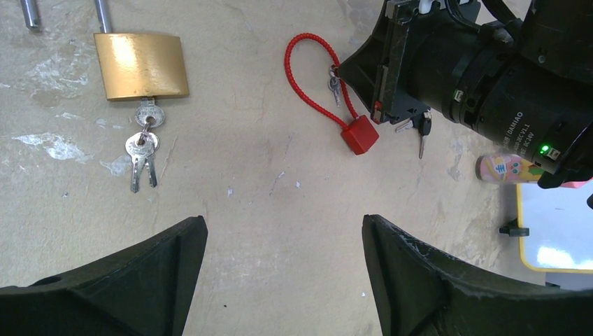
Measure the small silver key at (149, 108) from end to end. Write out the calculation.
True size ≈ 1.8 cm
Edges: (149, 97), (149, 122)
Size in pixels = 122 − 97 = 25 px
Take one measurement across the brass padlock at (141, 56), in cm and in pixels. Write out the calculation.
True size ≈ 4.5 cm
Edges: (140, 33), (143, 96)
Size in pixels = √((143 − 140)² + (96 − 33)²) = 63 px
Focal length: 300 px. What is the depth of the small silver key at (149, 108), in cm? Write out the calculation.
Depth = focal length × true size ÷ size in pixels = 300 × 1.8 ÷ 25 = 21.6 cm
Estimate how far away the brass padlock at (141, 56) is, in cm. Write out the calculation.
Depth = focal length × true size ÷ size in pixels = 300 × 4.5 ÷ 63 = 21.4 cm
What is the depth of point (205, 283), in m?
0.262
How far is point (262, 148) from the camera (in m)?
0.284
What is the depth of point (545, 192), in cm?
48.0
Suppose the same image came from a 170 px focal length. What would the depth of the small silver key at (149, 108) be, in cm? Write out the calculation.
Depth = focal length × true size ÷ size in pixels = 170 × 1.8 ÷ 25 = 12.2 cm
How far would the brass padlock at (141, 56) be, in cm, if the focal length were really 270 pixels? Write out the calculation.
Depth = focal length × true size ÷ size in pixels = 270 × 4.5 ÷ 63 = 19.3 cm
